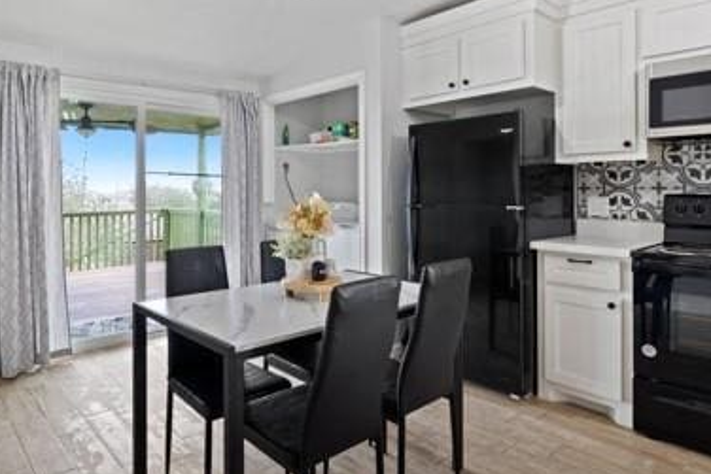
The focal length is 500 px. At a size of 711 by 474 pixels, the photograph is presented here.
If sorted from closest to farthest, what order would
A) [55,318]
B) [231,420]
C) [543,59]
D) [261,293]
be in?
[231,420] < [261,293] < [543,59] < [55,318]

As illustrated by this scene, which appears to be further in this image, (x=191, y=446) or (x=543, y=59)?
(x=543, y=59)

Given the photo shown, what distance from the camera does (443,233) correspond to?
3.33 m

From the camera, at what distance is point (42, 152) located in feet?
10.7

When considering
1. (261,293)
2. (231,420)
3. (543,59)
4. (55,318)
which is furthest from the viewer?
(55,318)

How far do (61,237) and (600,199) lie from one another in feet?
12.2

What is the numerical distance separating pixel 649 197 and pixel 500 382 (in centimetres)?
139

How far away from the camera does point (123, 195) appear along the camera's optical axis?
397 cm

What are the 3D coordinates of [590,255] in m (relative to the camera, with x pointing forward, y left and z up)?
(2.90, -1.22, -0.08)

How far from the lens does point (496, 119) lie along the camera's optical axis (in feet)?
9.84

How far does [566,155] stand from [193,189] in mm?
3045

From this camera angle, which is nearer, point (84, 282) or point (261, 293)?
point (261, 293)

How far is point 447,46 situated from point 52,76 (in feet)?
9.33

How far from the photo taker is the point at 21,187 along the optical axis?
10.4ft

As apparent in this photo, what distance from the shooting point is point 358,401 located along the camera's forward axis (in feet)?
5.74

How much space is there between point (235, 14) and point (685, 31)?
8.27 ft

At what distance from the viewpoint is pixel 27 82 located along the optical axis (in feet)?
10.4

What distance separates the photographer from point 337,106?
4863 millimetres

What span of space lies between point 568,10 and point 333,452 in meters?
2.79

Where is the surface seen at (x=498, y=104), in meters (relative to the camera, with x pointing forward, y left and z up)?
(3.51, -0.95, 0.92)

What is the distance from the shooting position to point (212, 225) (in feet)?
15.0

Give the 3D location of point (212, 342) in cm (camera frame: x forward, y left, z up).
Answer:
(165, 48, -35)

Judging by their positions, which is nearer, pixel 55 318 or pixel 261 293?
pixel 261 293
